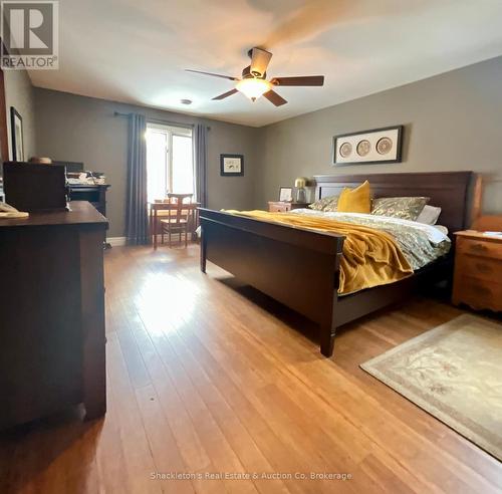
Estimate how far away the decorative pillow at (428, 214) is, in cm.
331.8
